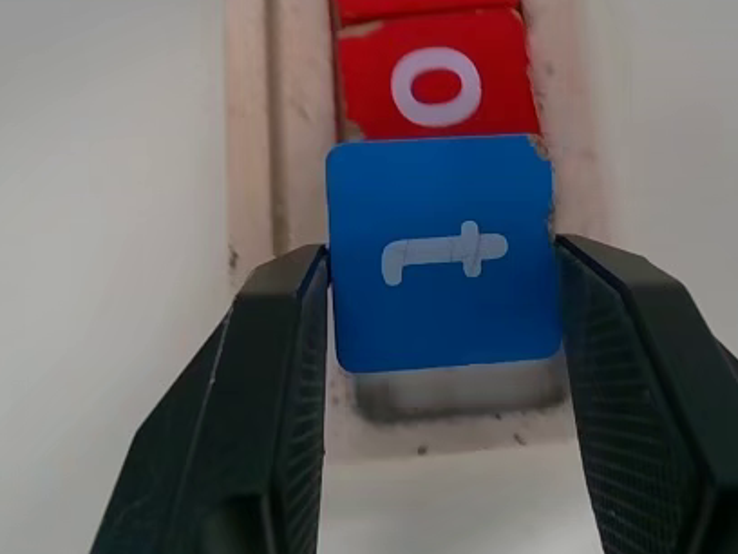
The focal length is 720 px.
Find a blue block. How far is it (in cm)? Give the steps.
Position in the image: (456, 296)
Opposite edges: (436, 139), (449, 367)
Apparent size = sqrt((449 - 436)^2 + (367 - 139)^2) = 228 px
Physical size ≈ 3.1 cm
Distance = focal length * physical size / apparent size = 720 * 3.1 / 228 = 9.8 cm
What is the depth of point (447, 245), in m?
0.096
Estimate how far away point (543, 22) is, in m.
0.121
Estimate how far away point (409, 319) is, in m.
0.096
